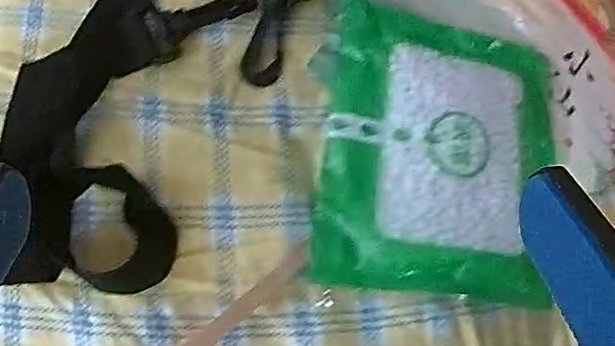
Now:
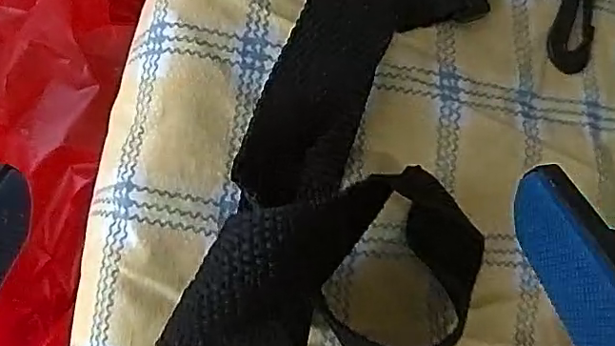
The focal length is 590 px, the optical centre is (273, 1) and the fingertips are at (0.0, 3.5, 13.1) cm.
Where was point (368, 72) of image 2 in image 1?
[81, 109]
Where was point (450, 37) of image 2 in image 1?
[155, 75]
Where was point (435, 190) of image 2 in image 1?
[127, 178]
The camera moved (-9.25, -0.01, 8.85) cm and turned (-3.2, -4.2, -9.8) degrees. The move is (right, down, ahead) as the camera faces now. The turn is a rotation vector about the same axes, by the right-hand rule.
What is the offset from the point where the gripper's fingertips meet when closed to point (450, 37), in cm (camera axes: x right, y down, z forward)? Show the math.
Same point in image 1: (155, 75)
Lens distortion: small
With the camera's turn undone = (155, 75) rotated by (3.2, 4.2, 9.8) degrees = (192, 24)
Disparity in x = 192 - 450 = -258 px
Pixels from centre = 192 - 273 = -81 px
Depth = (focal length * move right - pixels from centre * move ahead) / disparity = (590 * (-9.25) - (-81) * 8.85) / (-258) = (-5457.5 - (-716.85)) / (-258) = -4740.65 / (-258) = 18.4 cm
Right of the camera ≈ 5.7 cm
Down from the camera ≈ 1.2 cm
From the fingertips = (right, down, depth) - fingertips = (5.7, 1.2, 18.4) - (0.0, 3.5, 13.1) = (5.7, -2.3, 5.3) cm
If I closed now, would that point be between the fingertips? no
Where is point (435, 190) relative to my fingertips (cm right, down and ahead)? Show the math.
Same point in image 1: (127, 178)
Lens distortion: too large to triangulate
Estimated depth ≈ 14.3 cm
Right of the camera ≈ 4.2 cm
Down from the camera ≈ 4.9 cm
From the fingertips = (right, down, depth) - fingertips = (4.2, 4.9, 14.3) - (0.0, 3.5, 13.1) = (4.2, 1.4, 1.2) cm
If I closed now, would that point be between the fingertips? maybe
